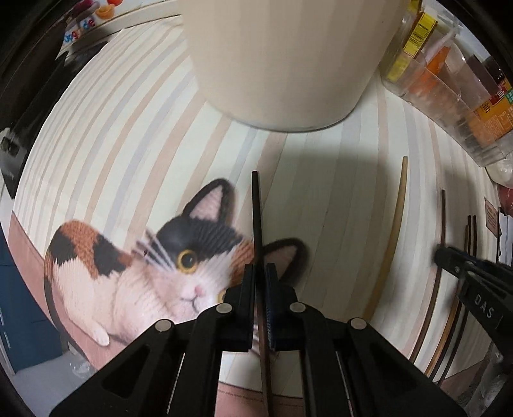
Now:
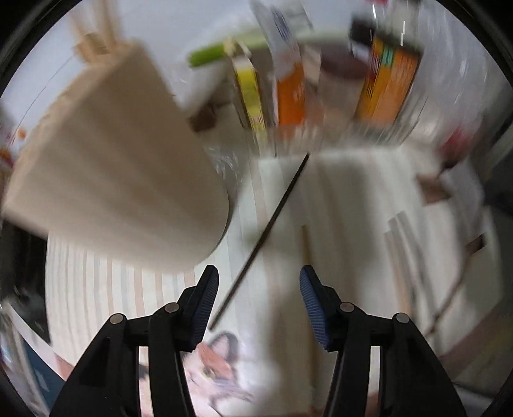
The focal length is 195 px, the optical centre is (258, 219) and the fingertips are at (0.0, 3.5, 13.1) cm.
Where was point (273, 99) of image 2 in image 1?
[430, 51]
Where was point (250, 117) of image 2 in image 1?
[404, 49]
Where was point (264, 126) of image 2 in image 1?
[409, 63]
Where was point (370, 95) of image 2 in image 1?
[487, 110]
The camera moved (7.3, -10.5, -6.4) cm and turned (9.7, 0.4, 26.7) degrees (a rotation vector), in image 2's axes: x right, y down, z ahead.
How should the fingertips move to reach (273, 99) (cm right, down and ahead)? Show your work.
Same point in image 1: (430, 51)
Lens distortion: too large to triangulate
Depth by eye ≈ 17.7 cm
Right of the camera ≈ 1.5 cm
Down from the camera ≈ -12.6 cm
From the fingertips = (right, down, depth) - fingertips = (1.5, -12.6, 17.7) - (0.0, 3.5, 13.1) = (1.5, -16.1, 4.6) cm
Between the fingers? no
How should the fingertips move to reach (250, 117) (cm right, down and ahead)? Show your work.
Same point in image 1: (404, 49)
Lens distortion: too large to triangulate
Depth by eye ≈ 19.1 cm
Right of the camera ≈ -0.8 cm
Down from the camera ≈ -11.0 cm
From the fingertips = (right, down, depth) - fingertips = (-0.8, -11.0, 19.1) - (0.0, 3.5, 13.1) = (-0.8, -14.5, 6.0) cm
Between the fingers? no
